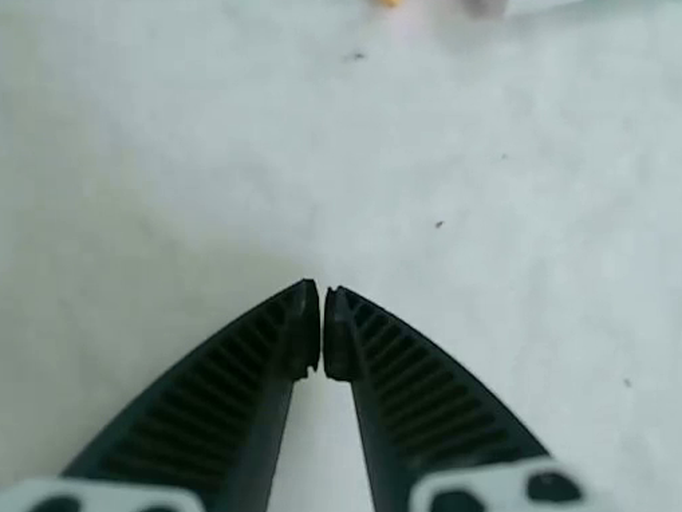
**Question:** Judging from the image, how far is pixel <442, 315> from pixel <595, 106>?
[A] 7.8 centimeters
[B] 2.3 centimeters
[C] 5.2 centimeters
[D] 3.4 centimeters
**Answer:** A

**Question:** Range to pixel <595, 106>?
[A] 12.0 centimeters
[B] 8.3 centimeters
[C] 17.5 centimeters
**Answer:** C

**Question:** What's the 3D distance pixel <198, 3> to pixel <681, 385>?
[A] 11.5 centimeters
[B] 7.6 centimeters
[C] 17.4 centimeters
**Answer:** C

